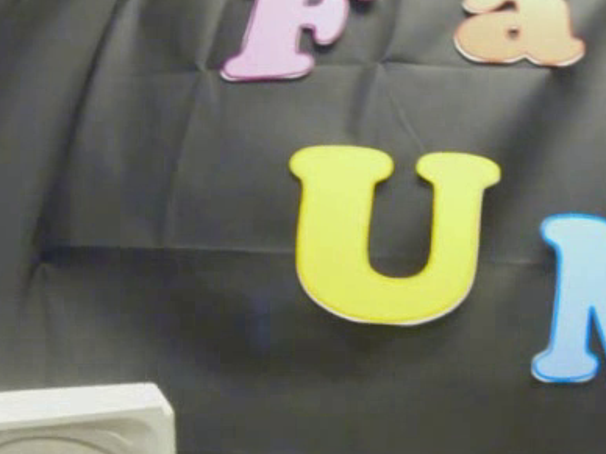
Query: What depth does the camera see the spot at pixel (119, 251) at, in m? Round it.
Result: 0.89 meters
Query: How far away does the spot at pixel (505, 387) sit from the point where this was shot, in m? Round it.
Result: 0.72 meters
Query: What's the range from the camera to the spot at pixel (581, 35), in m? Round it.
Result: 0.82 meters
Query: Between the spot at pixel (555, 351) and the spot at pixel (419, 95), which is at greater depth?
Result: the spot at pixel (419, 95)
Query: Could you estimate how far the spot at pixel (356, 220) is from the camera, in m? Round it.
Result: 0.83 meters
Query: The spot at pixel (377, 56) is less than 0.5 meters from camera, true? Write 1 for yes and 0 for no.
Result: 0
